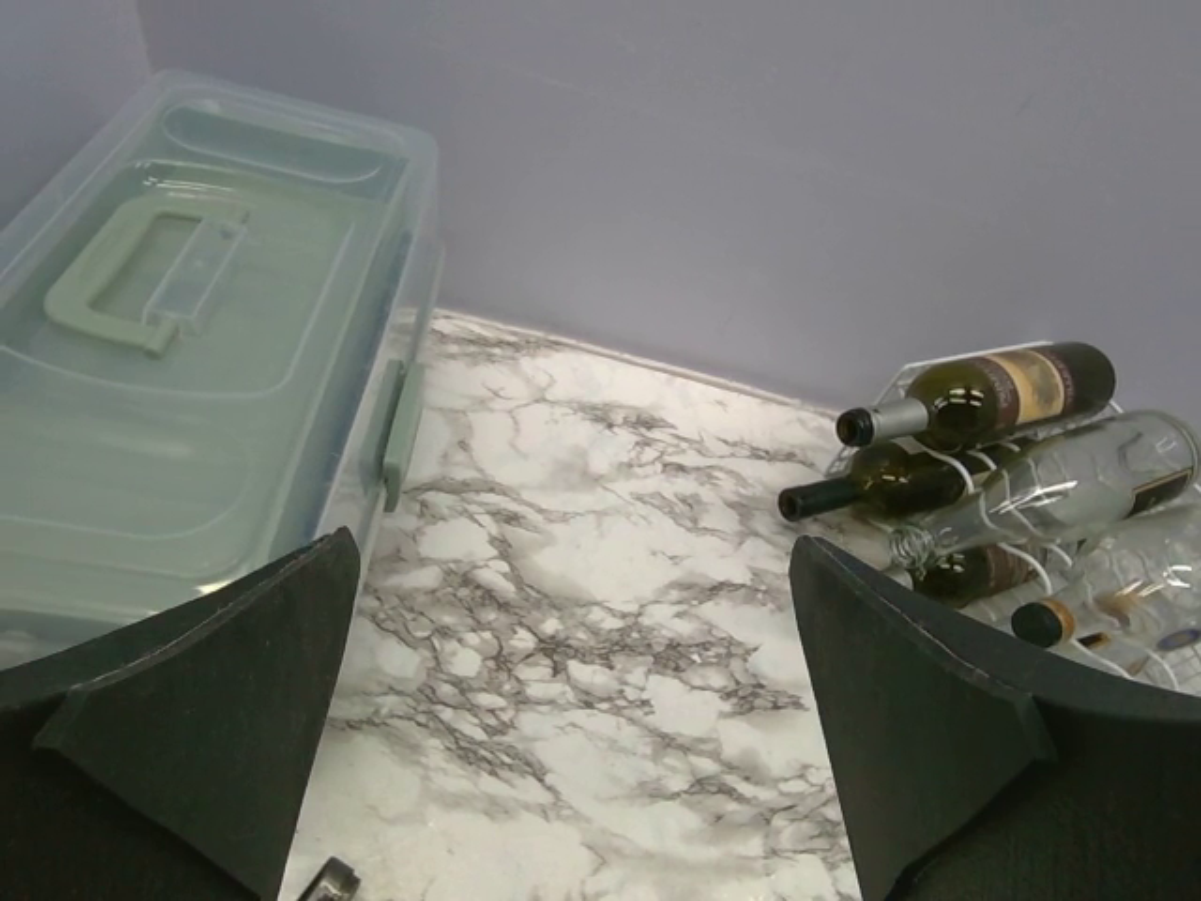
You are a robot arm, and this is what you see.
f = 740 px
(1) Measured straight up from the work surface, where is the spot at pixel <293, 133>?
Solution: 0.208 metres
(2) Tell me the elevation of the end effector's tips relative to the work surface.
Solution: 0.362 metres
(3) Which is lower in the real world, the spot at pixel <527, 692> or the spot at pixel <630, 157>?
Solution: The spot at pixel <527, 692>
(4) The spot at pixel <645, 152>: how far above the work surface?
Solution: 0.203 metres
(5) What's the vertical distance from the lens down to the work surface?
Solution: 0.487 metres
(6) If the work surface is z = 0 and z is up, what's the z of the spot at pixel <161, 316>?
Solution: 0.213 metres
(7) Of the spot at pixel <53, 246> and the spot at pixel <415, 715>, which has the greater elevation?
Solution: The spot at pixel <53, 246>
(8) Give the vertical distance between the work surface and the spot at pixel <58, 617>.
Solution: 0.202 metres
